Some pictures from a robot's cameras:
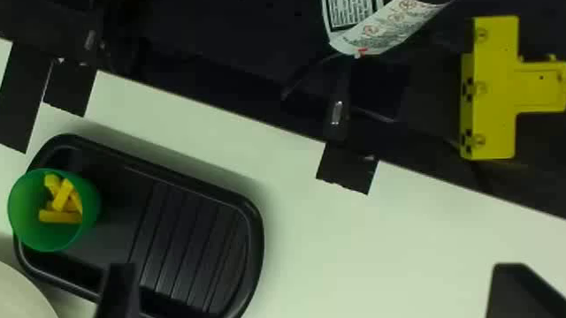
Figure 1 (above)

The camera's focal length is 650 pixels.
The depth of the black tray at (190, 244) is 63 cm.
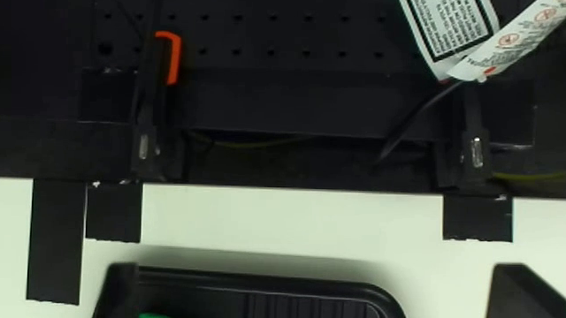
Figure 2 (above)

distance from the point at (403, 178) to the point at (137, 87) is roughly 22 cm
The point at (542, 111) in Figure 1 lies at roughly 53 cm from the camera.
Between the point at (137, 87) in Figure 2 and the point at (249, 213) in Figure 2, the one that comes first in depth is the point at (137, 87) in Figure 2.
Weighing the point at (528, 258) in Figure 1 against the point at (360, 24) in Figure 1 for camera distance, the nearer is the point at (360, 24) in Figure 1.
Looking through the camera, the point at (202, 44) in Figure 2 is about 49 cm away.
